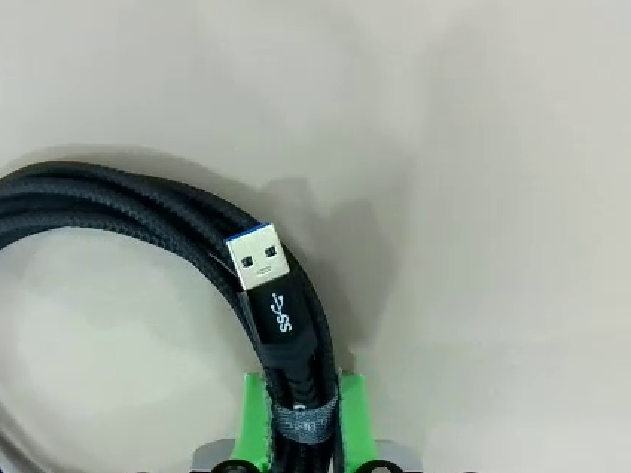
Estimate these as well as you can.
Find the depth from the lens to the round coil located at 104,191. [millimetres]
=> around 129 millimetres
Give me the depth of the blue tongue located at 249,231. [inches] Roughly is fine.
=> around 5 inches
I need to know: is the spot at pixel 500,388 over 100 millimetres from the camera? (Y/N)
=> Y
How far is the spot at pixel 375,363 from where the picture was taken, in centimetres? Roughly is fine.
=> around 15 centimetres
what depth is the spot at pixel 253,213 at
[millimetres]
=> around 138 millimetres
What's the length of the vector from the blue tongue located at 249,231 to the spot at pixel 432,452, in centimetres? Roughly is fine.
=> around 10 centimetres
